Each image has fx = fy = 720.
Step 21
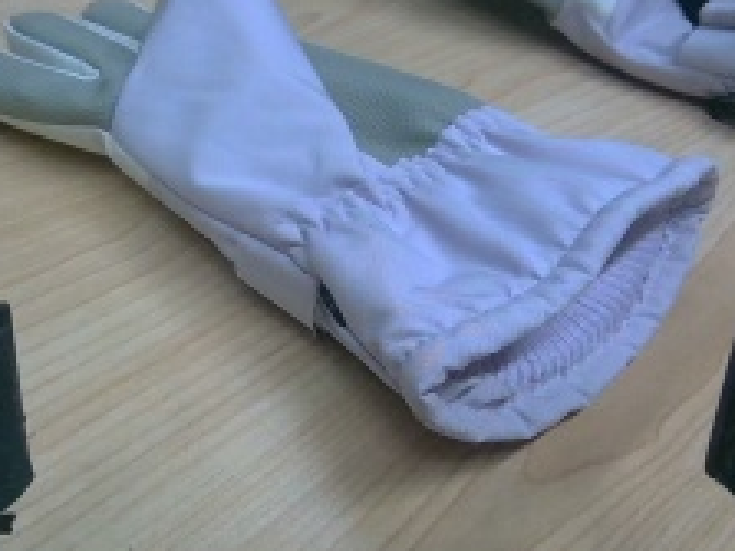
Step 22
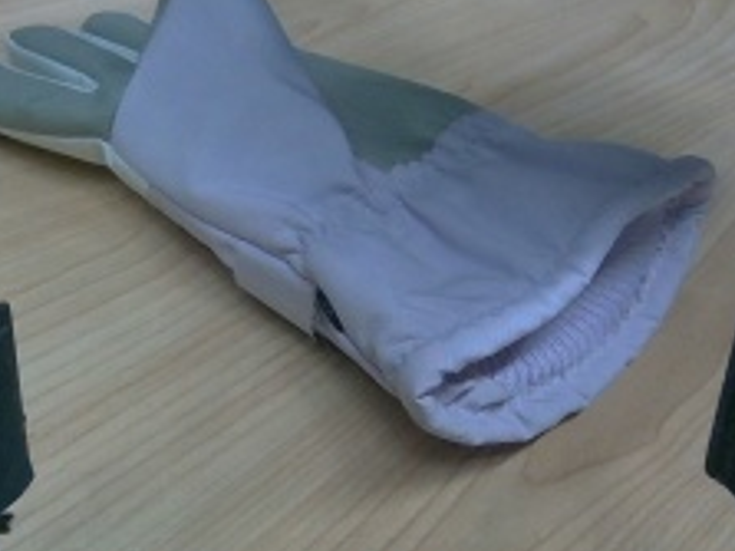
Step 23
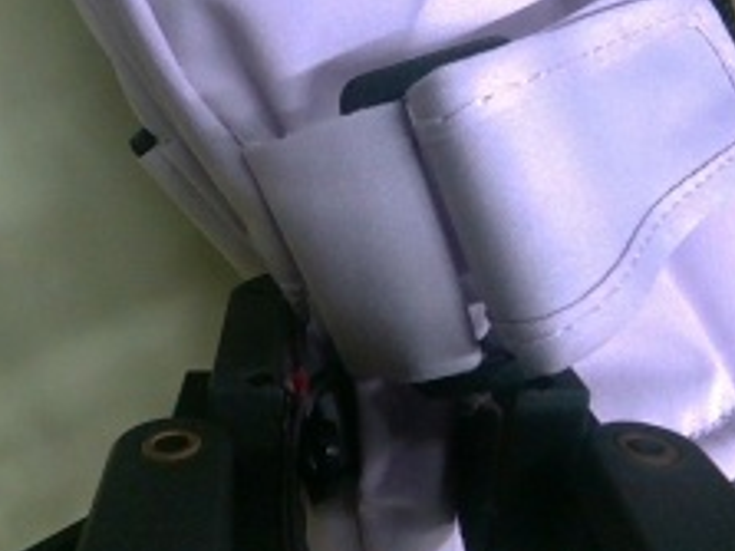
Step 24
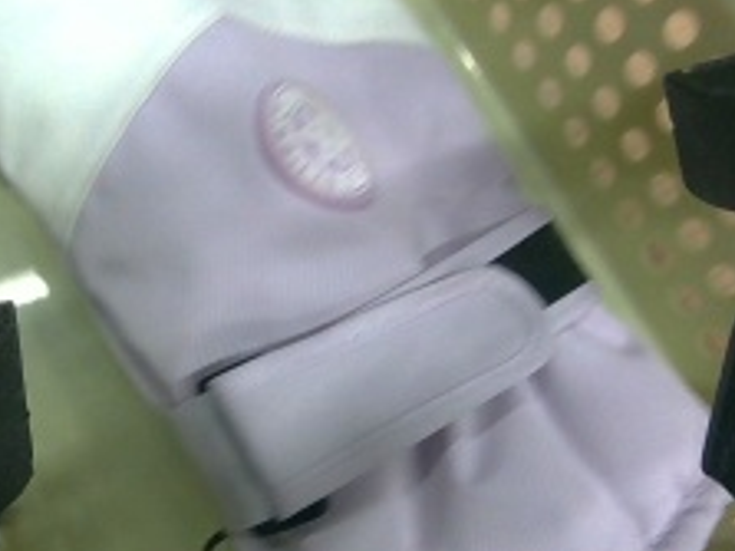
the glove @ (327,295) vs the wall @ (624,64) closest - The glove.
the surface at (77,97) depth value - 132 mm.
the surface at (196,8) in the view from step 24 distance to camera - 144 mm.
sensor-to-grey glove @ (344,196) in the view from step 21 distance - 169 mm.
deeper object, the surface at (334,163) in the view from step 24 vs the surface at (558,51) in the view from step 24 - The surface at (558,51) in the view from step 24.
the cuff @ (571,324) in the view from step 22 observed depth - 168 mm.
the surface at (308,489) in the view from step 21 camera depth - 144 mm.
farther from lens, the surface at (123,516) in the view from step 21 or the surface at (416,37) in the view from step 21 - The surface at (416,37) in the view from step 21.
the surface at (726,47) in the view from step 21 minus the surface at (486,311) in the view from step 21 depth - 141 mm.
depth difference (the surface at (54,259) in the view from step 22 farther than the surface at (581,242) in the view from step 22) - 30 mm.
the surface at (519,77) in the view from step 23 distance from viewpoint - 74 mm.
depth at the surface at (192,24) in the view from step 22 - 204 mm.
